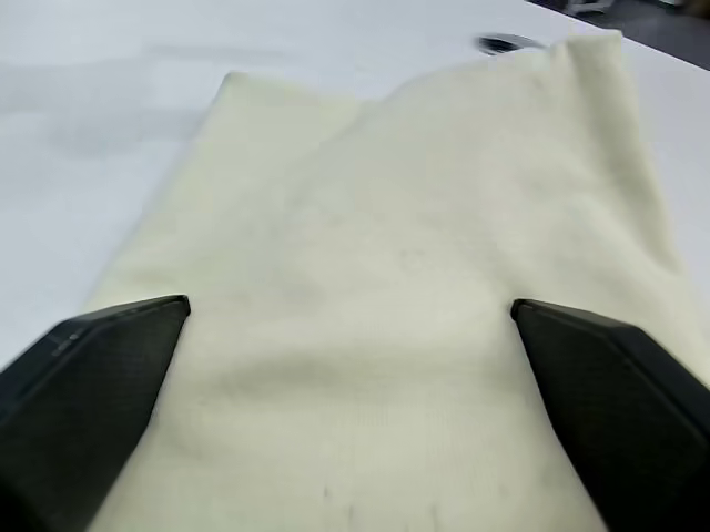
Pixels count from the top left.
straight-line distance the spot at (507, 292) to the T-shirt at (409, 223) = 3.6 centimetres
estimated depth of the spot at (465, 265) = 10.3 centimetres
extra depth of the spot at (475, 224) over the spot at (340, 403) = 2.7 centimetres
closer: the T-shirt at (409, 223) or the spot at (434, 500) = the spot at (434, 500)
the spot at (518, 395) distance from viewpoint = 8.5 centimetres
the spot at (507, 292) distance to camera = 10.0 centimetres
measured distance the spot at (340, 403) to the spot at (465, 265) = 5.5 centimetres
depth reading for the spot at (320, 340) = 8.7 centimetres
